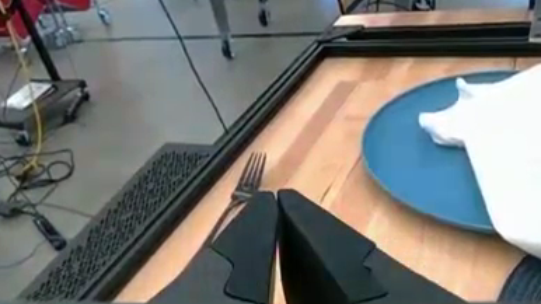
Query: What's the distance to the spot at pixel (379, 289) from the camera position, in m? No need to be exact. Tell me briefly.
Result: The range from the camera to the spot at pixel (379, 289) is 0.06 m.
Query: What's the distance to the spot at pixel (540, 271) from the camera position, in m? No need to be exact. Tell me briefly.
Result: The range from the camera to the spot at pixel (540, 271) is 0.35 m.
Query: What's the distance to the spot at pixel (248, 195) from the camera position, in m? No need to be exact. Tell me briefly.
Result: The range from the camera to the spot at pixel (248, 195) is 0.49 m.
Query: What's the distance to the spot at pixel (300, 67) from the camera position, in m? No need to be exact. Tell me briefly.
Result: The range from the camera to the spot at pixel (300, 67) is 0.69 m.
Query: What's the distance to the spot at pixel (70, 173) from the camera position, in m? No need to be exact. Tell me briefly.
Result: The range from the camera to the spot at pixel (70, 173) is 2.18 m.
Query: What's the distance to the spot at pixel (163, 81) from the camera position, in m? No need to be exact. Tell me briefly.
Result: The range from the camera to the spot at pixel (163, 81) is 2.86 m.
